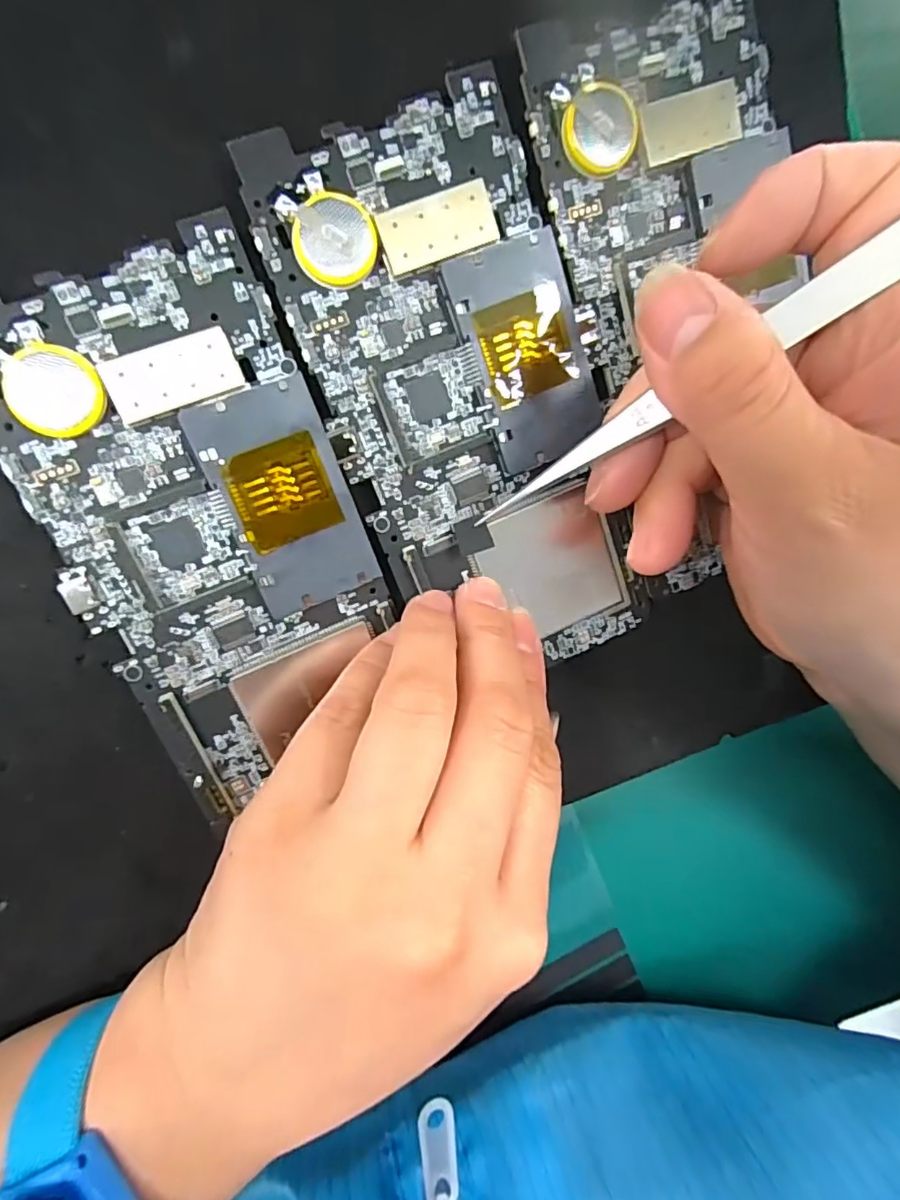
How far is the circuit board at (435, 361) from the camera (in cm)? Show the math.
Opposite edges: (363, 127), (552, 663)
Physical size ~ 15.6 cm
Size in pixels = sqrt((552 - 363)**2 + (663 - 127)**2) = 568 px
Focal length ~ 570 px
Depth = focal length * physical size / size in pixels = 570 * 15.6 / 568 = 15.7 cm
